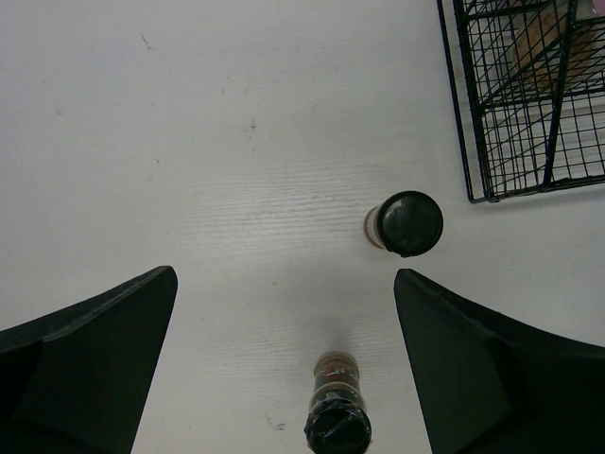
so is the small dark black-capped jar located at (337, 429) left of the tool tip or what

No.

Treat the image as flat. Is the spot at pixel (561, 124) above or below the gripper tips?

Above.

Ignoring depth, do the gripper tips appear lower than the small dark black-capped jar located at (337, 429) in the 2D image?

No.

